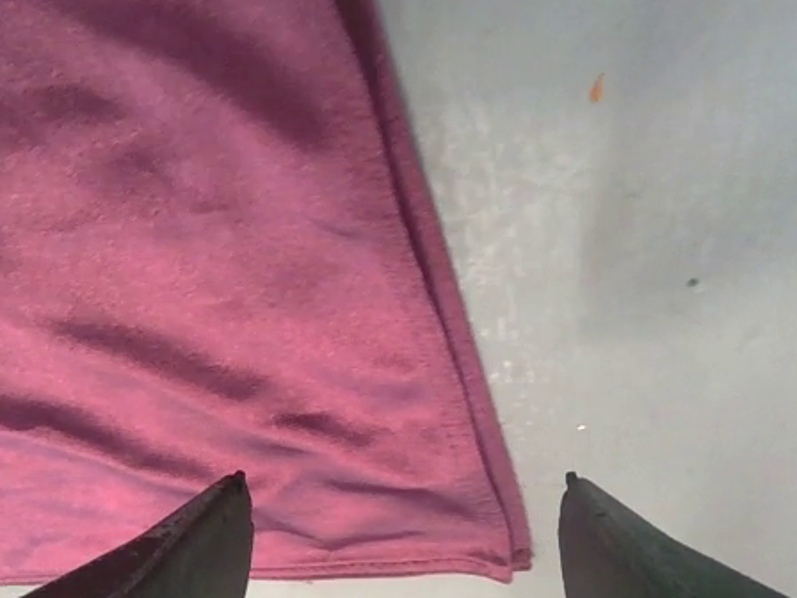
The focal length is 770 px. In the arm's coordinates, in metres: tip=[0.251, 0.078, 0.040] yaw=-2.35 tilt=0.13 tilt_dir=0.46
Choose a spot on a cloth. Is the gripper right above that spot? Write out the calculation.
Cloth: at (52, 274)
Going straight down, the gripper lands at: (422, 369)
Offset right in the picture ≈ -0.079 m
Offset up in the picture ≈ 0.020 m
Picture right, in the arm's axes = (cos(yaw), sin(yaw)) = (cos(-2.35), sin(-2.35)) = (-0.703, -0.711)
Picture up, in the arm's axes = (-sin(yaw), cos(yaw)) = (0.711, -0.703)
Move = offset right * picture right + offset up * picture up = -0.079 * (-0.703, -0.711) + 0.020 * (0.711, -0.703) = (0.070, 0.042) m
New position = tip + move = (0.251, 0.078) + (0.070, 0.042) = (0.321, 0.120) m
Distance to move = sqrt(0.070^2 + 0.042^2) = 0.082 m
Lined up (within 0.02 m)? 0.082 >= 0.02, so no
